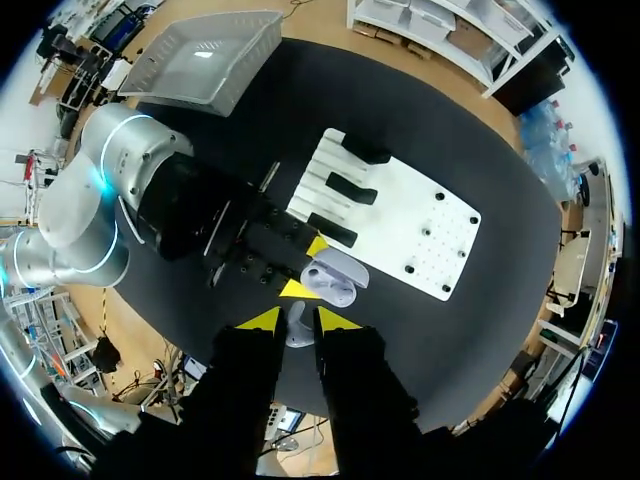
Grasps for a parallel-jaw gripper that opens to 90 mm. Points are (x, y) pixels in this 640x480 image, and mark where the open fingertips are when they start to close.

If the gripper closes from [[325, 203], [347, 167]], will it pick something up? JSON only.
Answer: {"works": true}

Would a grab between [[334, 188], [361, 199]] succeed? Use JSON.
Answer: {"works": false, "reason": "too_narrow"}

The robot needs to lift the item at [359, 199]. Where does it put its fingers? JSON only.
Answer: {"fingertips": [[342, 204], [355, 177]]}

